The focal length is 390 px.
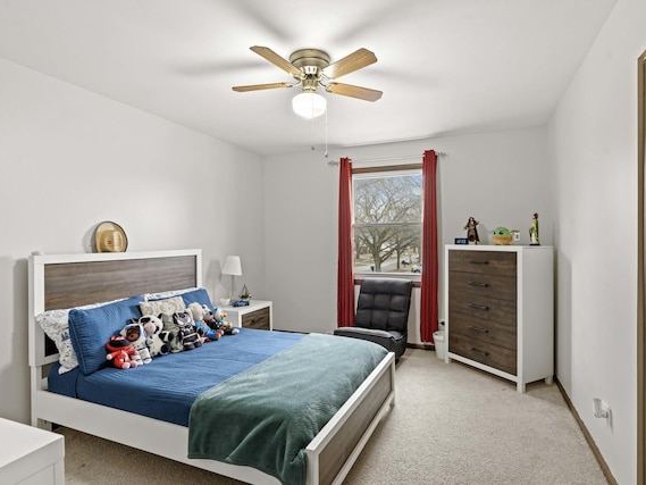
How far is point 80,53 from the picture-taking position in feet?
8.19

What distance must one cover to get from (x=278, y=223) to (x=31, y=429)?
4141mm

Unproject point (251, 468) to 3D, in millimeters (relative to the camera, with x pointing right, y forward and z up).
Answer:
(-352, 1910, -1116)

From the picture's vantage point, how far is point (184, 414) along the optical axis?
2087 mm

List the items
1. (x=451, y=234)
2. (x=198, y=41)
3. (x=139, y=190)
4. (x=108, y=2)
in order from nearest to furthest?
(x=108, y=2) < (x=198, y=41) < (x=139, y=190) < (x=451, y=234)

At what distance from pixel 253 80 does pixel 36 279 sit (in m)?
2.06

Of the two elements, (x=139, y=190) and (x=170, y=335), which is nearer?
(x=170, y=335)

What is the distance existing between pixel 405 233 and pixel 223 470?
11.7 ft

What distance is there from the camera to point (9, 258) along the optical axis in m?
2.59

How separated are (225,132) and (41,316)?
2.56 metres

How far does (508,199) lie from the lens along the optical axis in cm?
431

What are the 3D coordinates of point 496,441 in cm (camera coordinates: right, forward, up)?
(117, 257, -134)

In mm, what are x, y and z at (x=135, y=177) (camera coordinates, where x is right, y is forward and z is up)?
(-1696, 3525, 586)

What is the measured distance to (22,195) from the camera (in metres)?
2.67

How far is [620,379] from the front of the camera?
1.93 metres

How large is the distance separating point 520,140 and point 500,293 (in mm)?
1816

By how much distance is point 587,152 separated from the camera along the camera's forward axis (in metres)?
2.50

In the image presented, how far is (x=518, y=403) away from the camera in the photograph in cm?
314

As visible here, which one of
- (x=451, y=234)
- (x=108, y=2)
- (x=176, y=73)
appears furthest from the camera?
(x=451, y=234)

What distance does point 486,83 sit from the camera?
9.76 ft

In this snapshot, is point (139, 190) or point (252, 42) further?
point (139, 190)

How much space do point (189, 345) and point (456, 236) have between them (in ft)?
10.4

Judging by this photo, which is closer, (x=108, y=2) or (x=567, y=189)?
(x=108, y=2)
